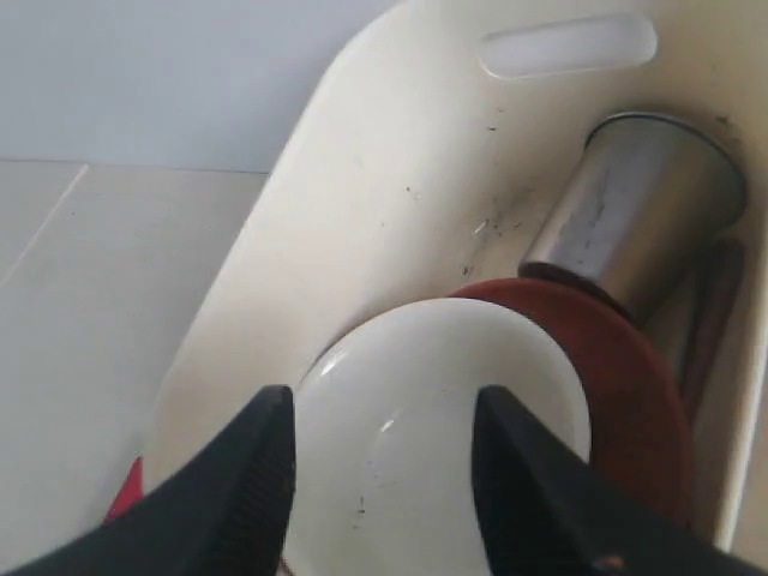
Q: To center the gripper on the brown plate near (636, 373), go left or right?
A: For the brown plate near (636, 373), it's right.
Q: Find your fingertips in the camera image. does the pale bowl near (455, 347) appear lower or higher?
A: The pale bowl near (455, 347) is higher in the camera image.
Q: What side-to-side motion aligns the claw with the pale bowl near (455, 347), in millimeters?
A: My estimate is 32 mm right.
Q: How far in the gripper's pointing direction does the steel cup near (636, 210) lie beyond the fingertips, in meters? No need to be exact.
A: 0.15 m ahead.
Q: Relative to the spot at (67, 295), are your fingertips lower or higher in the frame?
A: In the frame, the fingertips appear lower than the spot at (67, 295).
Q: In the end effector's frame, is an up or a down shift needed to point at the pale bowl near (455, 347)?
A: For pointing at the pale bowl near (455, 347), the required vertical shift in gripper coordinates is down.
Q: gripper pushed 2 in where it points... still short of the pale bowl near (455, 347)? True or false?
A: true
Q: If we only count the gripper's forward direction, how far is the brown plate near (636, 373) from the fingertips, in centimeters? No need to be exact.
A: About 9 cm, forward only.
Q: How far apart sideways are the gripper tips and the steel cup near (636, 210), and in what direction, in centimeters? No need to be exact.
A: Looks like 11 cm right.
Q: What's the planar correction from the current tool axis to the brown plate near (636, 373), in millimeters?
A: The gripper should go 96 mm right and 43 mm down.
